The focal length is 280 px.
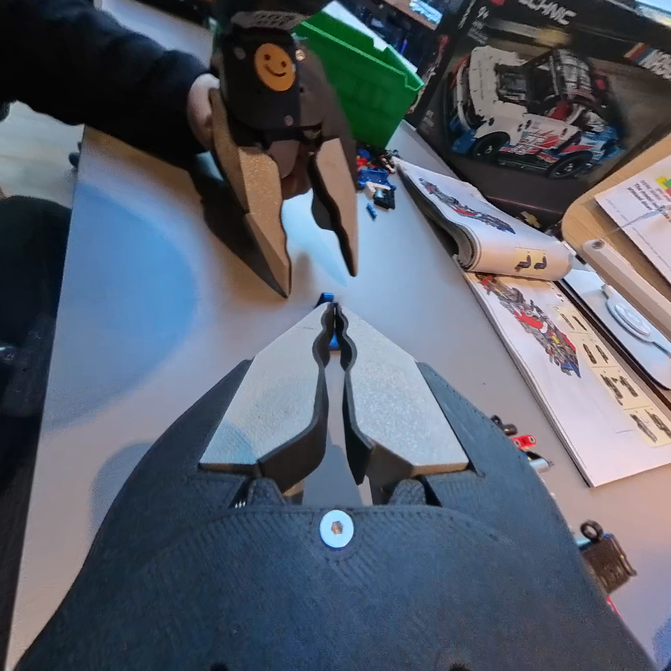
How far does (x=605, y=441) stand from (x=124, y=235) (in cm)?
44.2

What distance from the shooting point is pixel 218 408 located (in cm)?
7.8

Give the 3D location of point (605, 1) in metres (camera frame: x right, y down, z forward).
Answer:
(0.371, -0.459, 0.387)

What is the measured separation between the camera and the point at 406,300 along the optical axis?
0.28 metres

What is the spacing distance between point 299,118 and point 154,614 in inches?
9.51

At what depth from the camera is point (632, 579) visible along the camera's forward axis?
0.634 feet

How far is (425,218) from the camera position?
0.41 meters

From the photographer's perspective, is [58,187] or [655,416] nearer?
[655,416]

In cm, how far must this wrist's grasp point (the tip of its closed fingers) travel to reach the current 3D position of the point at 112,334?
12.8

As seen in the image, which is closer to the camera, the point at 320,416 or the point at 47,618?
the point at 320,416

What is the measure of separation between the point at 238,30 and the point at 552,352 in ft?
1.27

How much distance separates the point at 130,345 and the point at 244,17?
188 millimetres

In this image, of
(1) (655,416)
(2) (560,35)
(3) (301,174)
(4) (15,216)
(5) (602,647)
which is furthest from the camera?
(2) (560,35)

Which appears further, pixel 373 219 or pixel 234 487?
pixel 373 219

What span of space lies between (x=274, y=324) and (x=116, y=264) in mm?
110

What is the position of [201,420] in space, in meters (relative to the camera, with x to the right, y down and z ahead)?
(-0.035, 0.023, 0.074)

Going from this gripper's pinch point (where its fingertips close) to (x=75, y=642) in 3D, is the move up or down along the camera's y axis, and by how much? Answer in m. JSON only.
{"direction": "down", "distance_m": 0.058}

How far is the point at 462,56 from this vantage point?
0.54 metres

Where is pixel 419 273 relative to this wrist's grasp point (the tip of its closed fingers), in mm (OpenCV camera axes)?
(95, -56, 165)

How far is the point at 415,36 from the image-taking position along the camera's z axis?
2.69m

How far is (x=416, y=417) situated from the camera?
0.08 m

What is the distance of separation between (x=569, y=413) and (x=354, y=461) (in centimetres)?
23.5

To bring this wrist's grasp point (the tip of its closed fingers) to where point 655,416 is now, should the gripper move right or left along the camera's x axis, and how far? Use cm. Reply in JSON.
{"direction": "right", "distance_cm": 35.9}

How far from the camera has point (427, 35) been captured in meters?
2.58

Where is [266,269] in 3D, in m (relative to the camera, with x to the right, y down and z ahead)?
(-0.057, -0.054, 0.234)

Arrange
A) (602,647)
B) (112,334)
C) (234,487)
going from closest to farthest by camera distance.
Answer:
(602,647), (234,487), (112,334)

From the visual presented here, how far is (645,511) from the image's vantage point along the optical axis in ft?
0.77
